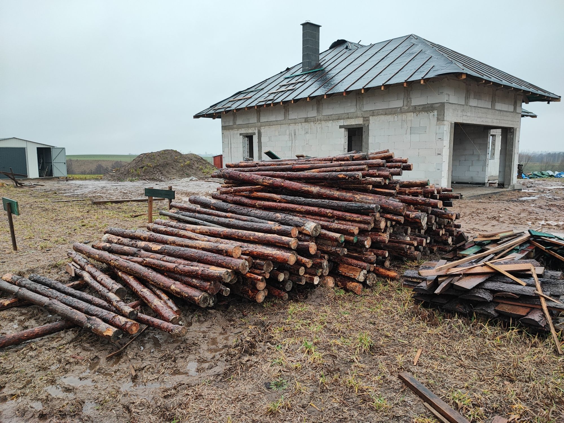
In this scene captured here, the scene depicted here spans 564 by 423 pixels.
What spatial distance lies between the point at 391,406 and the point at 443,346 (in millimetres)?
1280

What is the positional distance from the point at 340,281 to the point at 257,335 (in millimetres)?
1968

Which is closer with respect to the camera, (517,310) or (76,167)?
(517,310)

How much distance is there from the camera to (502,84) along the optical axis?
1409 centimetres

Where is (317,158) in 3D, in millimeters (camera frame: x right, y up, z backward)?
(829, 1239, -8438)

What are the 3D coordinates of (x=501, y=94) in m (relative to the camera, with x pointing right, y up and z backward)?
(10.31, 5.51, -16.89)

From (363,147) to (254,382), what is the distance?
1387 cm

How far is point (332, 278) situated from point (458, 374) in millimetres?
2557

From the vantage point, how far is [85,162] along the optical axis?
5803 centimetres

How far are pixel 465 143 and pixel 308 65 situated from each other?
989 cm

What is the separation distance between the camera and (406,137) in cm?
1466

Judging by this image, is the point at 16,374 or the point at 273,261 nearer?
the point at 16,374

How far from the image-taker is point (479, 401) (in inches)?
129

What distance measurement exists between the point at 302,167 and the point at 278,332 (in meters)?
4.00

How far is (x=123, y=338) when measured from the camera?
4445 mm

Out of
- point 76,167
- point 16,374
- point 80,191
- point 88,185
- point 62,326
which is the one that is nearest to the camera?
point 16,374

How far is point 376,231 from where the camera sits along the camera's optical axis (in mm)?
6289

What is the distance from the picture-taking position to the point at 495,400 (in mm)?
3281

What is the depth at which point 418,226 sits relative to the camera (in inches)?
272

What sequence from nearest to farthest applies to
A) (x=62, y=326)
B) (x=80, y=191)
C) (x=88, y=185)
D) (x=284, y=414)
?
(x=284, y=414) < (x=62, y=326) < (x=80, y=191) < (x=88, y=185)

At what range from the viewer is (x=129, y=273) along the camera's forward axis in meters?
5.52

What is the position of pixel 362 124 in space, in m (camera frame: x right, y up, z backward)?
(3.61, 3.89, -16.14)

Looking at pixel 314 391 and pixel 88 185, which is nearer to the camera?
pixel 314 391
